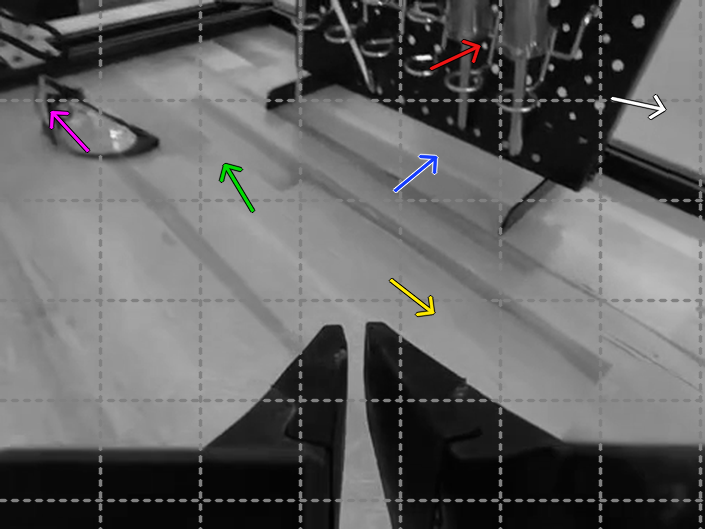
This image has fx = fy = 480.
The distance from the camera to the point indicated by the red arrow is 32.9 cm.
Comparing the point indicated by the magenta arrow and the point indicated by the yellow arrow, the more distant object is the point indicated by the magenta arrow.
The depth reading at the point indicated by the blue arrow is 42.6 cm.
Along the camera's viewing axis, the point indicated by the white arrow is 51.1 cm out.
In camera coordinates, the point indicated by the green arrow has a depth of 39.9 cm.
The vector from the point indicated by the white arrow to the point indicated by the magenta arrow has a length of 59.8 cm.
